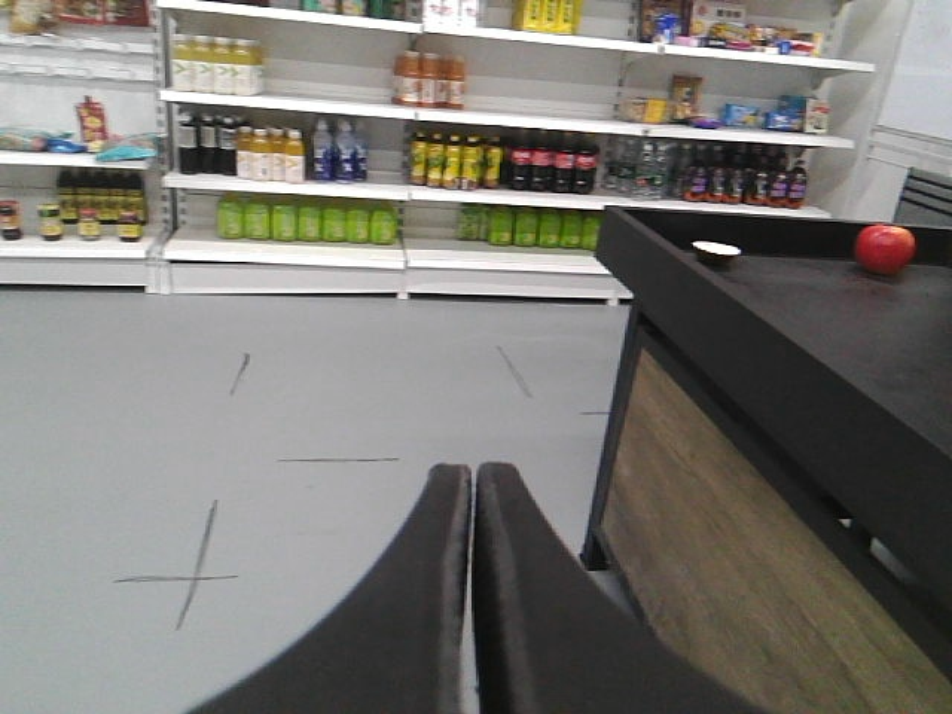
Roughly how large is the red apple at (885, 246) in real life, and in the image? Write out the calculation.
Real span: about 8.7 cm
Endpoints: (885, 225), (885, 274)
Span in pixels = 274 - 225 = 49 px
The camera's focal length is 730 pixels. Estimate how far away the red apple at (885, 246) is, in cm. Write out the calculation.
Distance = focal length * real span / span in pixels = 730 * 8.7 / 49 = 129.6 cm
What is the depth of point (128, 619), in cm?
133.4
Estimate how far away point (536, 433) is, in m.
2.09
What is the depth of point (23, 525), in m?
1.54
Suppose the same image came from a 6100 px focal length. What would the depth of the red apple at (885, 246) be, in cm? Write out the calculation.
Distance = focal length * real span / span in pixels = 6100 * 8.7 / 49 = 1083.1 cm
